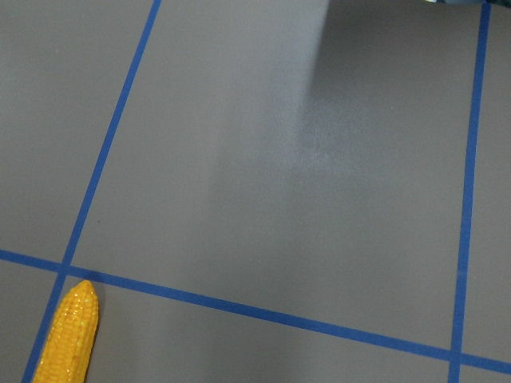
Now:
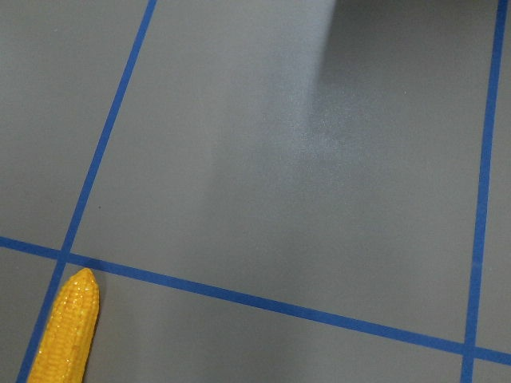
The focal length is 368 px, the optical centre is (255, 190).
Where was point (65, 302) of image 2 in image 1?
[65, 313]
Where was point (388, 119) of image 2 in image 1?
[376, 133]
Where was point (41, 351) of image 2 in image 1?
[42, 361]
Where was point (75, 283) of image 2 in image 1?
[75, 295]
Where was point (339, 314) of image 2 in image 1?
[331, 323]
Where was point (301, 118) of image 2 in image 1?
[292, 133]
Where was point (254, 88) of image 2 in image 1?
[247, 105]
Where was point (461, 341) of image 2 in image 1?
[448, 347]
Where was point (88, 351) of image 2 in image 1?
[88, 361]
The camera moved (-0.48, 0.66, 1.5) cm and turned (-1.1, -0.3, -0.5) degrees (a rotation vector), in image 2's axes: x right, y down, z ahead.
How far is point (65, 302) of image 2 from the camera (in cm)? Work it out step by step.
In image 1: (65, 313)
Lens distortion: small
With the camera's turn undone = (65, 313) rotated by (1.1, 0.3, 0.5) degrees = (68, 303)
Parallax in x = 68 - 65 = 3 px, too small to triangulate
Depth ≈ 33.3 cm
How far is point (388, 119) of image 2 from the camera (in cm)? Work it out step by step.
In image 1: (376, 133)
Lens distortion: small
With the camera's turn undone = (376, 133) rotated by (1.1, 0.3, 0.5) degrees = (379, 127)
Parallax in x = 379 - 388 = -9 px, too small to triangulate
Depth ≈ 39.2 cm
